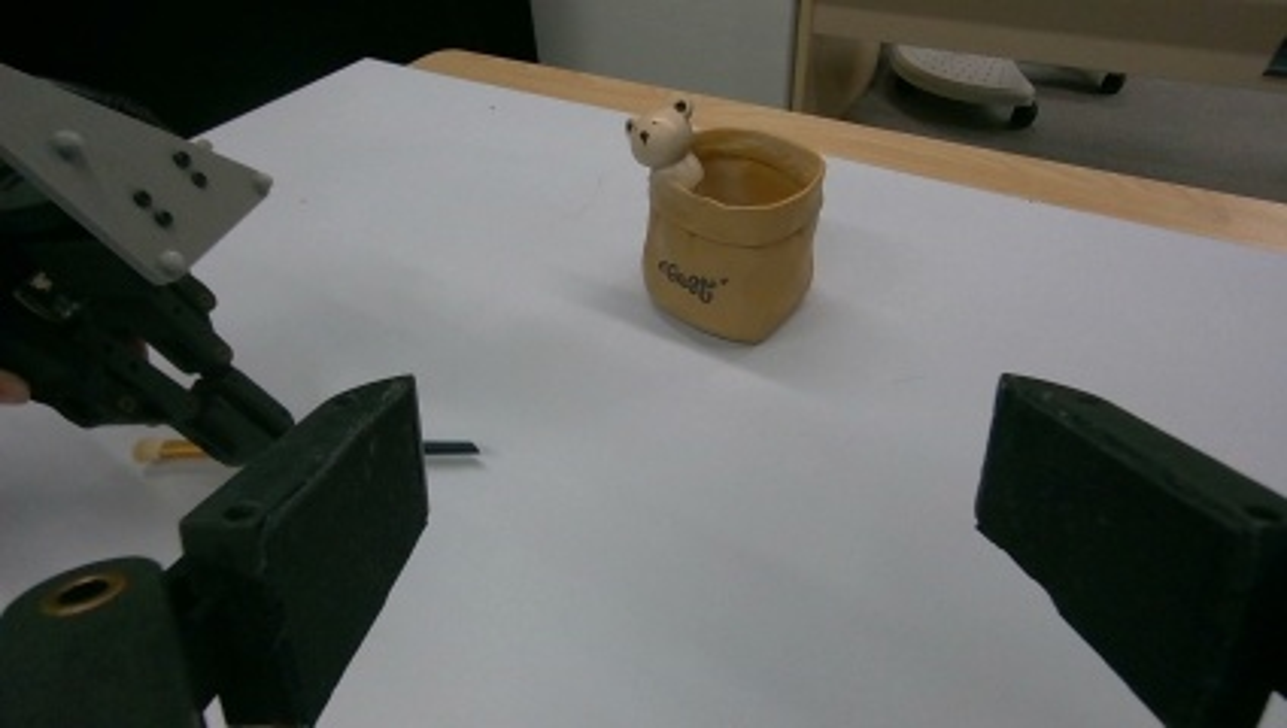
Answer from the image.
Question: What depth would a depth sensor at the camera report for the bear pouch? Answer in m. Digits only.
Answer: 0.280

Question: Looking at the picture, what's the actual width of the bear pouch? Answer in m. Digits only.
Answer: 0.073

